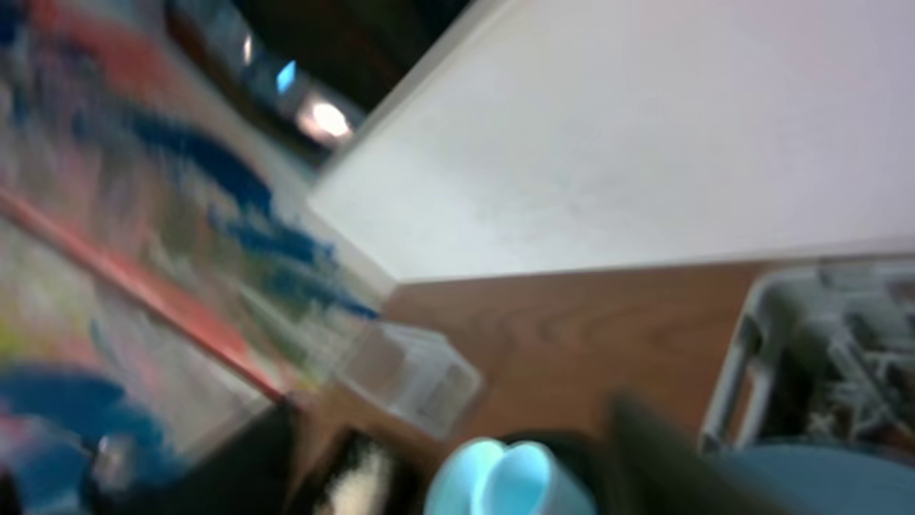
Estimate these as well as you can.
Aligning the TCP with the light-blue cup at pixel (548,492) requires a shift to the right.
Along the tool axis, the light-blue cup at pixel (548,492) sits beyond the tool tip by 18.5 centimeters.
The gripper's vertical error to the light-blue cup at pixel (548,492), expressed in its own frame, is 25.5 centimeters down.
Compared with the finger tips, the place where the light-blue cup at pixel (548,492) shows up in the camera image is lower.
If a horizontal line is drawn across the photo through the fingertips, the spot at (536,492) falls below it.
